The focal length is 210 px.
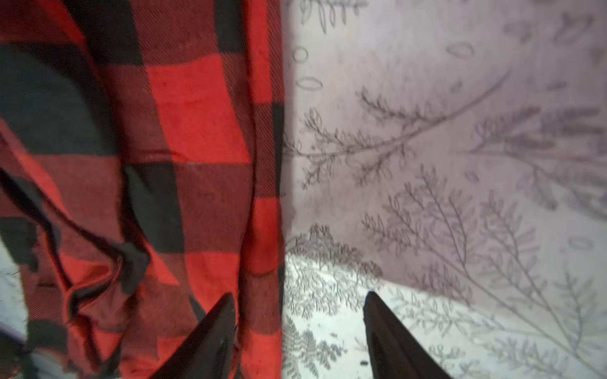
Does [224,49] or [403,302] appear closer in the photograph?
[224,49]

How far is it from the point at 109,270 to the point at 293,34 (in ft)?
0.477

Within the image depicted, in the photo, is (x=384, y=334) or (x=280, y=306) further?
(x=280, y=306)

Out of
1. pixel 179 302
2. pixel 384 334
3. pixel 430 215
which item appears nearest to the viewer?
pixel 384 334

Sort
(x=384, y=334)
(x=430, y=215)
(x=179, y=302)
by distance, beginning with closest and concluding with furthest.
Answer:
1. (x=384, y=334)
2. (x=430, y=215)
3. (x=179, y=302)

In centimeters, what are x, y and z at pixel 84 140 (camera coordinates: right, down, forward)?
(-8.6, -1.6, 8.5)

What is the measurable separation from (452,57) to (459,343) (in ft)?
0.412

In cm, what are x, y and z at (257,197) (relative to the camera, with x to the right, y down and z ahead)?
(-2.0, 0.5, 9.9)

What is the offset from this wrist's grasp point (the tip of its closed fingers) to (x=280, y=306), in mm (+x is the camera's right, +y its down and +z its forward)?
(-11, 16, 29)

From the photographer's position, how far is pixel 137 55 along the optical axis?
83 millimetres

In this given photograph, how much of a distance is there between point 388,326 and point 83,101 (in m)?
0.133

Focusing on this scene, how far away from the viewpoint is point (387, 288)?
10.9 cm

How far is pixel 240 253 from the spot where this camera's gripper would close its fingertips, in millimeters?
35

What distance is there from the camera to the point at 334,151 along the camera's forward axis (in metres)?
0.097

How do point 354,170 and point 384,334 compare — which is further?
point 354,170

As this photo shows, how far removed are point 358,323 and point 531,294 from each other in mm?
79

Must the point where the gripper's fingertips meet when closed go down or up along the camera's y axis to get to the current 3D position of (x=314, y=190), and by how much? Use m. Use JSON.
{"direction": "up", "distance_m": 0.048}

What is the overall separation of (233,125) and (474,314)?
13.8cm

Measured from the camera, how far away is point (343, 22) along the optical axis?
8.3 centimetres

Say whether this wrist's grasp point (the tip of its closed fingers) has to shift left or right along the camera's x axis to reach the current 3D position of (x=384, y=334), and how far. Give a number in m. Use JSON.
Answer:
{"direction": "right", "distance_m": 0.030}

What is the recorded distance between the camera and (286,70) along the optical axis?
9.2cm

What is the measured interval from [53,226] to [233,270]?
102 mm

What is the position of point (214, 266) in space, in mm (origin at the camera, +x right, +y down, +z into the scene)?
(-41, 37, 102)

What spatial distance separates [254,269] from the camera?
10.9 centimetres

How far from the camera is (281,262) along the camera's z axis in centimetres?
11.5

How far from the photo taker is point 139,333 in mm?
133

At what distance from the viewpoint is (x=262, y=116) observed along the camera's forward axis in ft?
0.294
